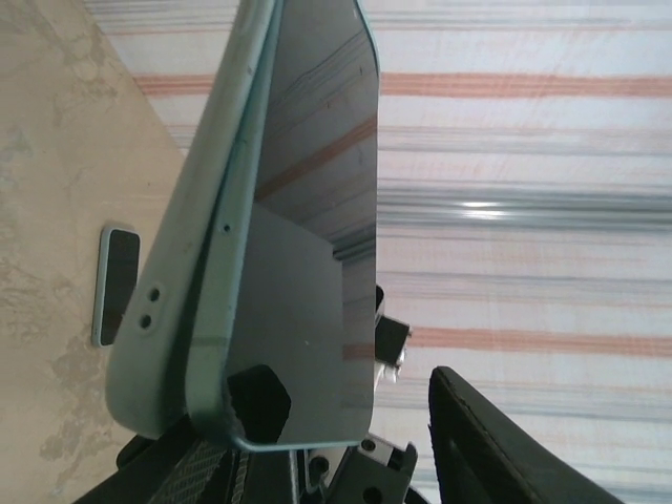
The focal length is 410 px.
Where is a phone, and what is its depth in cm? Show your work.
Pixel: (120, 244)
Edges: (111, 344), (121, 228)
Span in pixels = √((121 − 111)² + (344 − 228)²) = 116 px
Physical span ≈ 14.8 cm
Distance from the camera = focal length × physical span / span in pixels = 410 × 14.8 / 116 = 52.3 cm
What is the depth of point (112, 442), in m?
0.539
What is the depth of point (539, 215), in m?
0.787
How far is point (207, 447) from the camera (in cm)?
7.4
